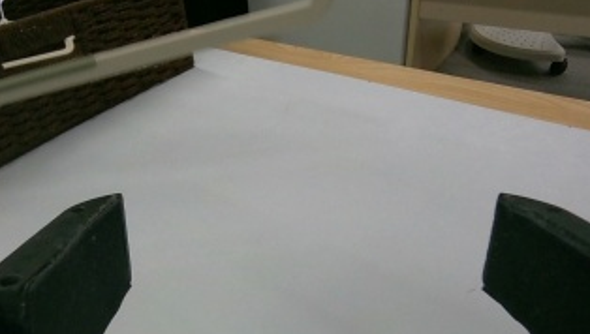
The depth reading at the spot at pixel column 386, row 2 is 1.48 m.
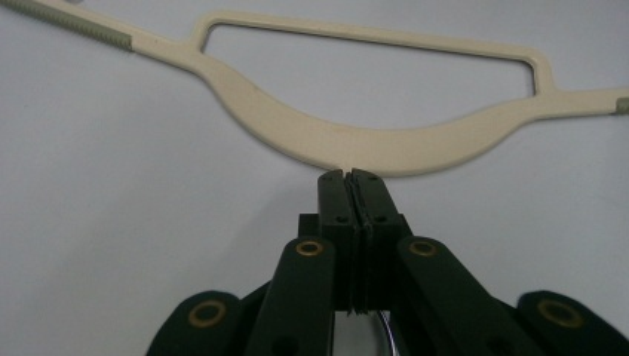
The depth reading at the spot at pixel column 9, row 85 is 0.14 m.
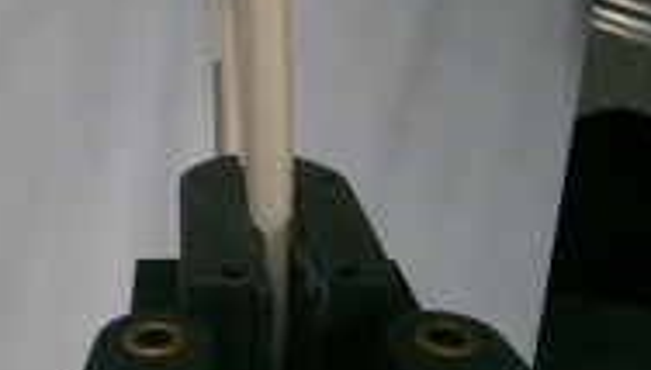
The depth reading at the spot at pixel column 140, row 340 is 0.07 m.
